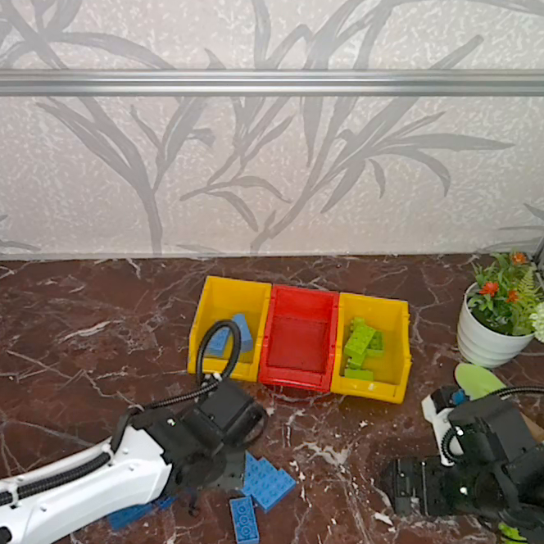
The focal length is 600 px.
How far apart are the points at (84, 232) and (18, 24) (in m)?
0.415
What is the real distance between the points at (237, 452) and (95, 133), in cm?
61.7
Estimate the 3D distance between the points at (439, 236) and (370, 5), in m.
0.517
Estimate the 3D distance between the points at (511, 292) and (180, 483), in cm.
65.1
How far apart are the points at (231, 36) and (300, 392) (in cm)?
57.8
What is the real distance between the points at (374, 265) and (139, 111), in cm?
55.2
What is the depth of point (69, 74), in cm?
96.2
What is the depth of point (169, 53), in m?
0.944
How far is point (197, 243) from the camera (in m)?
1.251
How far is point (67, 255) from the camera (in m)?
1.256
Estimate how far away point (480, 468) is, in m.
0.605
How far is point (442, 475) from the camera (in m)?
0.689
